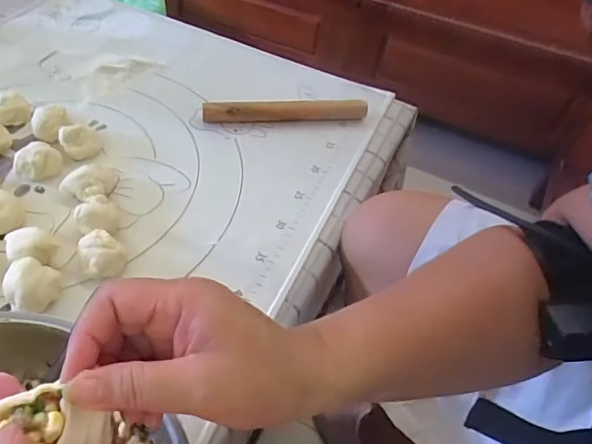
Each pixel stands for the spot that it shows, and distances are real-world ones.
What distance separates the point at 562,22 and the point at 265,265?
1.422 meters

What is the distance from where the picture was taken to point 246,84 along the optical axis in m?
0.791

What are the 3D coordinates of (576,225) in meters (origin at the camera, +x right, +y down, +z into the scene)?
(0.175, 0.002, 0.327)

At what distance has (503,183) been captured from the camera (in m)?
1.376

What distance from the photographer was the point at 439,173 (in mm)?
1397

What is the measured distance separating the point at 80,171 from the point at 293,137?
0.260 m

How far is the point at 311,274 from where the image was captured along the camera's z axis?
46.7cm

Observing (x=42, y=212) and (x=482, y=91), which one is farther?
(x=482, y=91)

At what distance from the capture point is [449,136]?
4.494 feet

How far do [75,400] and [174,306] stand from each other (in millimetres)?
58

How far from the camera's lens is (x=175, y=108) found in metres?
0.616

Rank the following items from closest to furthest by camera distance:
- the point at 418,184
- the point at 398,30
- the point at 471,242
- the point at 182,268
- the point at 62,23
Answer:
the point at 471,242, the point at 182,268, the point at 62,23, the point at 398,30, the point at 418,184

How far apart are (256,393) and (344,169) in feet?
1.309

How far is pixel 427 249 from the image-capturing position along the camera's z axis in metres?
0.431

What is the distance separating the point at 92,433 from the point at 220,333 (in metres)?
0.072

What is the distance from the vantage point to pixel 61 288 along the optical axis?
41.1 cm

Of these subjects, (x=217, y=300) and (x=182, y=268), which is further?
(x=182, y=268)

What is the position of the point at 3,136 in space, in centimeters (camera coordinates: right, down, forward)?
(-33.7, -9.9, 51.8)

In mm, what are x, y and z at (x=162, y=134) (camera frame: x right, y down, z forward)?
(-165, -107, 575)

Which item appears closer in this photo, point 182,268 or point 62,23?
point 182,268

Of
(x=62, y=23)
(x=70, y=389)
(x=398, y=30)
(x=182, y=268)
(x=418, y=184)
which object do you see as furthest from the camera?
(x=418, y=184)

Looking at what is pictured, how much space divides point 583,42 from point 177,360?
1371 mm

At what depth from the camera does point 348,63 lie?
1.282m
